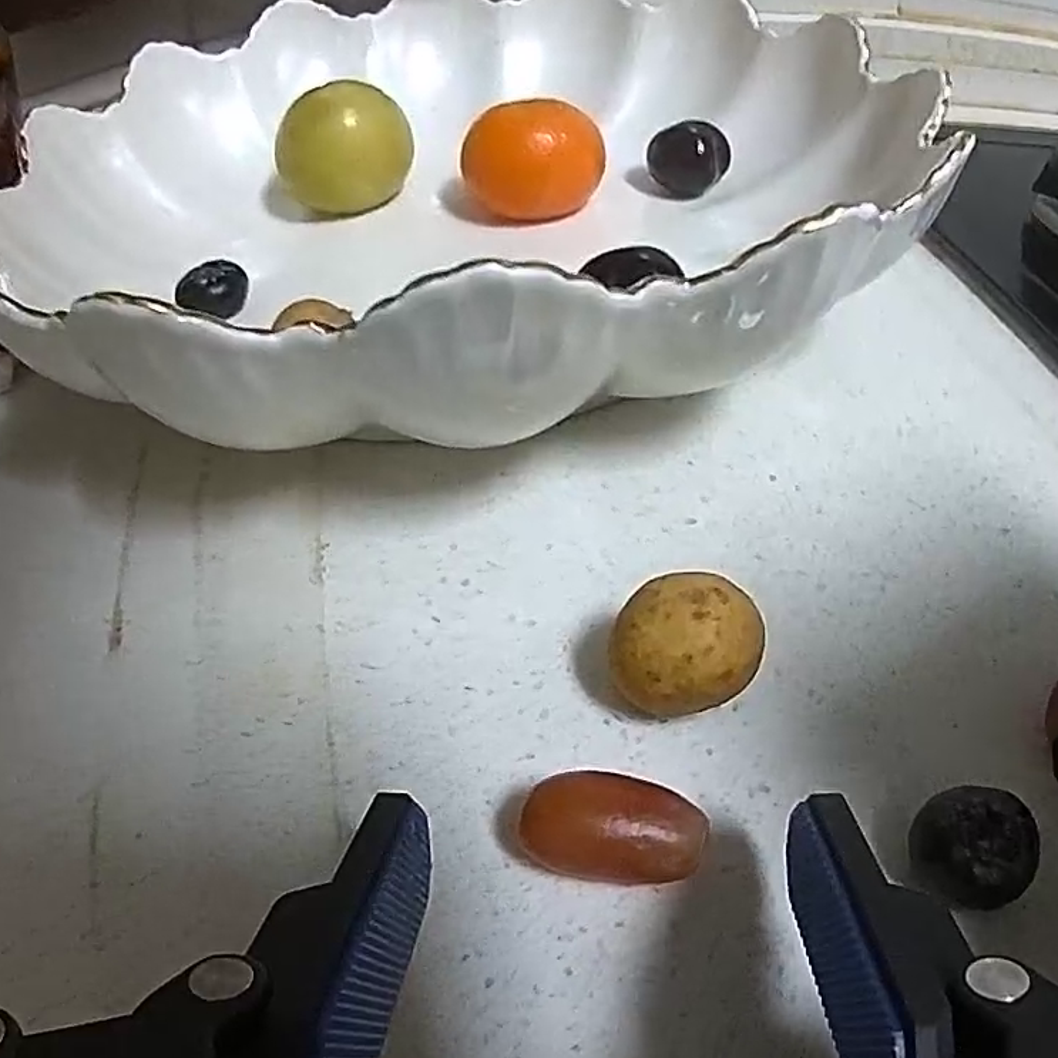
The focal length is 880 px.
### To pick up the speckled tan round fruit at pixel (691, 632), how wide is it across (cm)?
Maybe 2.6 centimeters.

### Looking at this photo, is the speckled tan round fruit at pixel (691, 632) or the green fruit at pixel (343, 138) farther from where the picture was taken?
I'd go with the green fruit.

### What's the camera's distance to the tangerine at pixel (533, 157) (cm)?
Depth: 24.3 centimeters.

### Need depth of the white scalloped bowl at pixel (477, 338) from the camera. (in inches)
Depth: 5.2 inches.

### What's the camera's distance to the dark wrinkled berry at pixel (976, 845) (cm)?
About 12.6 centimeters from the camera.

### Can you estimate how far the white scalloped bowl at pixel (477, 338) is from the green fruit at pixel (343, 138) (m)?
I'd say 0.171 meters.

